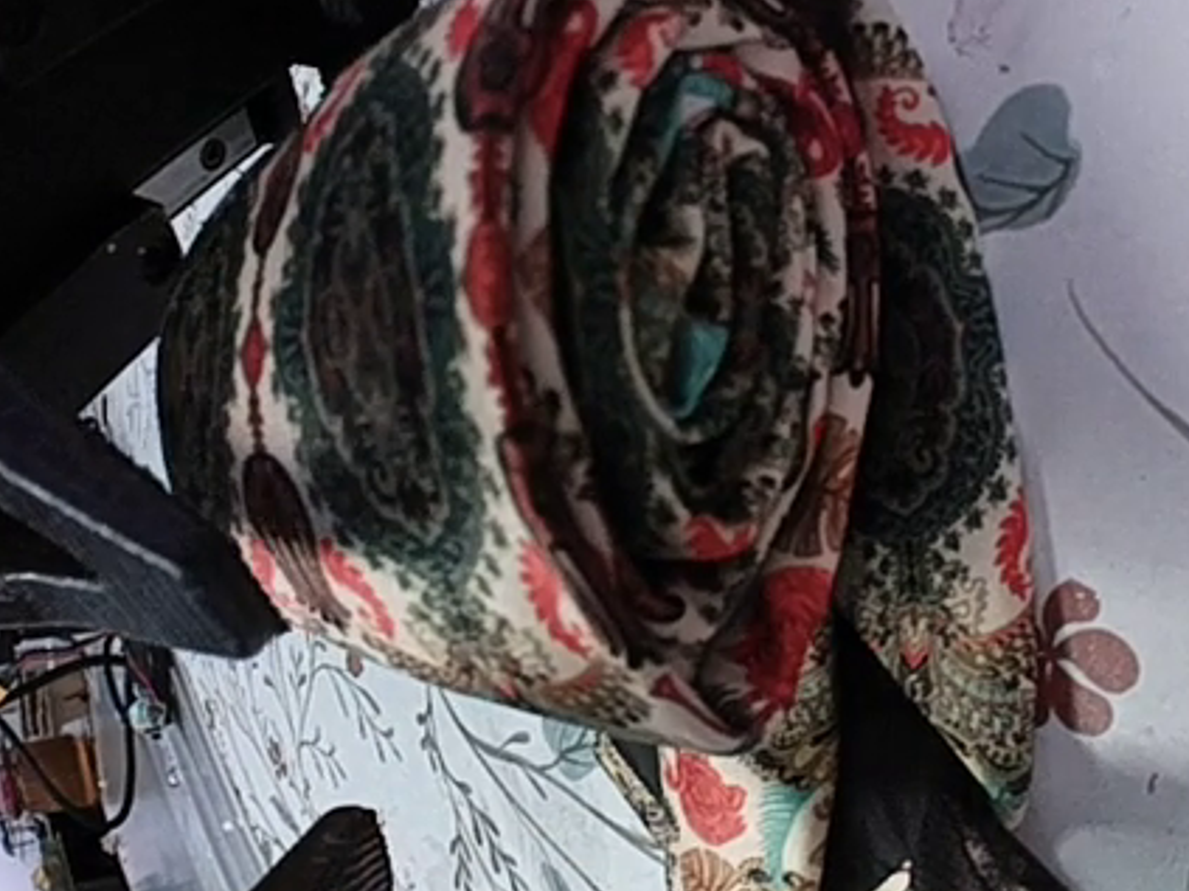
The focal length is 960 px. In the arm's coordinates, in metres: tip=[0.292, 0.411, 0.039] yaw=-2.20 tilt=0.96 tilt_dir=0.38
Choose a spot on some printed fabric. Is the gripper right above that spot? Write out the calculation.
Printed fabric: at (583, 366)
Where the gripper would land: (720, 815)
Gap right in the picture: about 0.019 m (measured in the arm's xy plane; from this camera angle, the point appears left of the landing spot)
Gap up in the picture: about 0.051 m
Picture right, in the arm's axes = (cos(yaw), sin(yaw)) = (cos(-2.20), sin(-2.20)) = (-0.589, -0.808)
Picture up, in the arm's axes = (-sin(yaw), cos(yaw)) = (0.808, -0.589)
Move = gap right * picture right + gap up * picture up = 0.019 * (-0.589, -0.808) + 0.051 * (0.808, -0.589) = (0.030, -0.045) m
Target = tip + move = (0.292, 0.411) + (0.030, -0.045) = (0.322, 0.366) m
Length of the move = sqrt(0.030^2 + (-0.045)^2) = 0.054 m
Lined up (within 0.02 m)? 0.054 >= 0.02, so no
